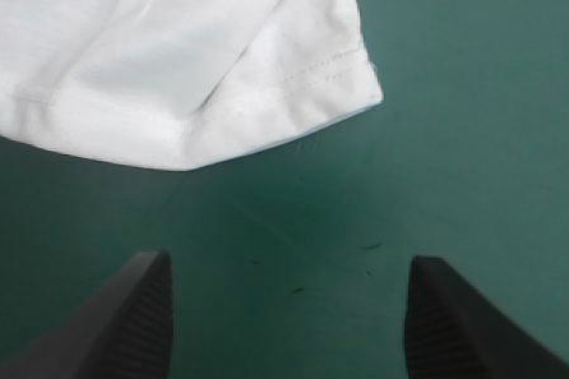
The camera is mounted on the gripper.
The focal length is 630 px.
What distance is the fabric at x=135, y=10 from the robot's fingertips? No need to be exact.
14 centimetres
